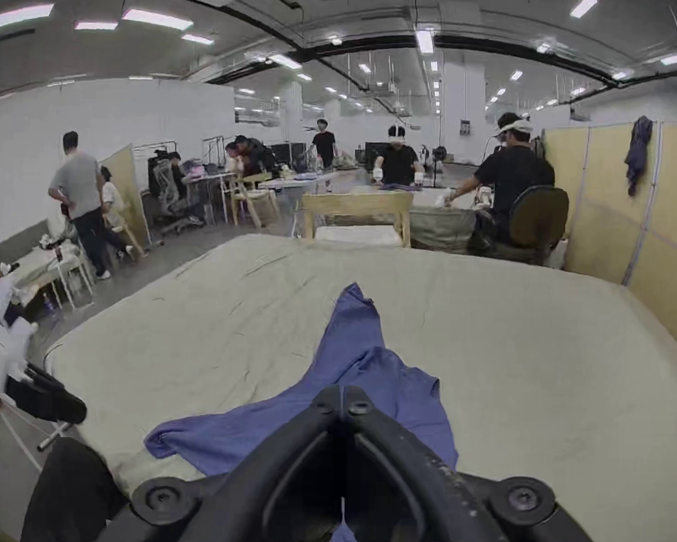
Estimate, in the real 3D scene, the distance from pixel (x=525, y=134) to pixel (x=498, y=69).
[A] 6.883m [B] 1.982m [C] 4.545m [D] 3.001m

A

Estimate the camera's range to pixel (x=120, y=330).
[A] 1.310m [B] 0.131m [C] 0.609m [D] 0.283m

C

What distance separates pixel (x=469, y=334) from the camera?
[A] 0.286m [B] 1.117m [C] 2.207m [D] 0.565m

D

Range to pixel (x=498, y=69)?
[A] 2.311m [B] 4.852m

B

Tell me the distance from the viewpoint to pixel (x=521, y=226).
[A] 1.204m [B] 1.980m

A

Depth of pixel (x=525, y=134) from the viewer?
[A] 1.158m [B] 2.427m [C] 1.677m [D] 0.800m

A

